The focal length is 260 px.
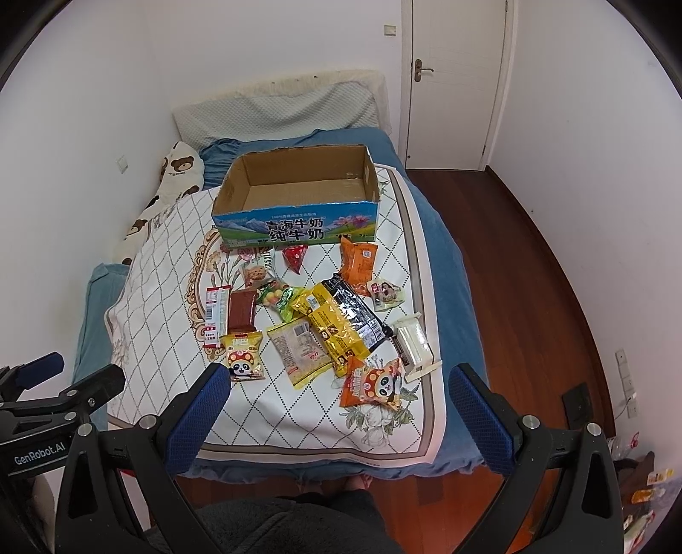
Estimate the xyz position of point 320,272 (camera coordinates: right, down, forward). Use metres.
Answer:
(-0.041, -0.034, 0.525)

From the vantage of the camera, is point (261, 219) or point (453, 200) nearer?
point (261, 219)

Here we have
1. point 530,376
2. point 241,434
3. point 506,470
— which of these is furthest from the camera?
point 530,376

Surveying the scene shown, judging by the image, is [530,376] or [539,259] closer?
[530,376]

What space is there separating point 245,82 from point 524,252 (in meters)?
2.198

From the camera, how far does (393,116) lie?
5.220 ft

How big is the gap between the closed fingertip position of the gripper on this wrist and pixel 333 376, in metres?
0.337

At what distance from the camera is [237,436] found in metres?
0.423

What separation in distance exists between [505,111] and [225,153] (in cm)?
214.9

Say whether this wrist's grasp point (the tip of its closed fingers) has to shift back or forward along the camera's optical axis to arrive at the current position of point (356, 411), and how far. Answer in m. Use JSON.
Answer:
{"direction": "forward", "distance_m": 0.277}

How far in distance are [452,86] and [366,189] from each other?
1624mm

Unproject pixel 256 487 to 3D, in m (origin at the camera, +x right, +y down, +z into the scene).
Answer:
(-0.373, 0.879, 0.881)

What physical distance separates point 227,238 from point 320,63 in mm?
1510

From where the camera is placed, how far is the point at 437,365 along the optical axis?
1.451ft

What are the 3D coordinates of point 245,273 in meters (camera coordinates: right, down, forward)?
(-0.199, -0.033, 0.528)

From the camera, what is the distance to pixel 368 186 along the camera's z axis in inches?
22.72

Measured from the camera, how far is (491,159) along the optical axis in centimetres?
186.9

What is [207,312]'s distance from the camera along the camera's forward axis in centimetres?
50.6

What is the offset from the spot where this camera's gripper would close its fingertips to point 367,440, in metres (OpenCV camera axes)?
(0.045, 0.227, 0.274)

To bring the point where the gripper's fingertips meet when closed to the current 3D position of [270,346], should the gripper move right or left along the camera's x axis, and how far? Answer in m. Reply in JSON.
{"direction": "left", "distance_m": 0.134}

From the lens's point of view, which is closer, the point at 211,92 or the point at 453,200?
the point at 211,92

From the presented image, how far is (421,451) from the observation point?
1.335 ft

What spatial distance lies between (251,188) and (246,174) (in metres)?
0.048

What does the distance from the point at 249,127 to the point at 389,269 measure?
160.2 cm

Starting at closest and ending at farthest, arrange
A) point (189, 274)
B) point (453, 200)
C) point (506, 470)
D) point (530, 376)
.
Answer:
point (506, 470), point (189, 274), point (530, 376), point (453, 200)

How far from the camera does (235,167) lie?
577mm

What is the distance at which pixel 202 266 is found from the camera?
560 millimetres
